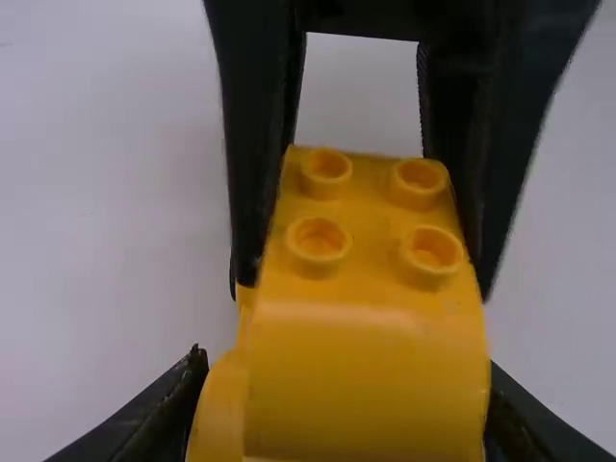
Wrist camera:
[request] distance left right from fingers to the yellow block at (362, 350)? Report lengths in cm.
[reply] Right 0.6 centimeters
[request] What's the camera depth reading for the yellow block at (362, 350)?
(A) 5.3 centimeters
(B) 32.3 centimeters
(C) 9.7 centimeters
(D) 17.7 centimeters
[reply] (A) 5.3 centimeters
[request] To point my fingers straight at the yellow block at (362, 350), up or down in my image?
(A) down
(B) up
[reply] (B) up
